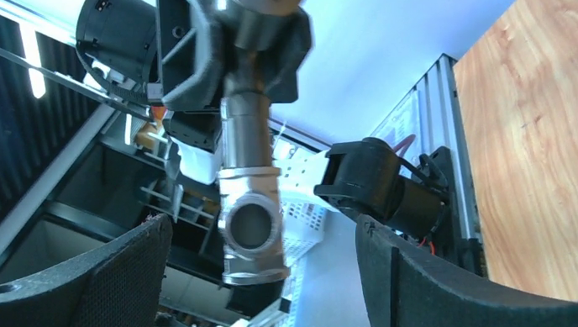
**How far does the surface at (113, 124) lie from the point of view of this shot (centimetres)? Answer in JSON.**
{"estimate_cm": 459.2}

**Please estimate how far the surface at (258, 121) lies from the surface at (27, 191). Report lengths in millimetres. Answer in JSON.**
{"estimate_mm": 4542}

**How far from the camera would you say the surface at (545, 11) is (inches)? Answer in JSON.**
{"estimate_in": 16.6}

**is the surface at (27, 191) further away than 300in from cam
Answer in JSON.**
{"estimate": false}

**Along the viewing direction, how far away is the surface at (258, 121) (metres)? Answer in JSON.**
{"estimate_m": 0.139}

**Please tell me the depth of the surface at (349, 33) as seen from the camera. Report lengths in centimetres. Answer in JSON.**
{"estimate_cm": 62.3}

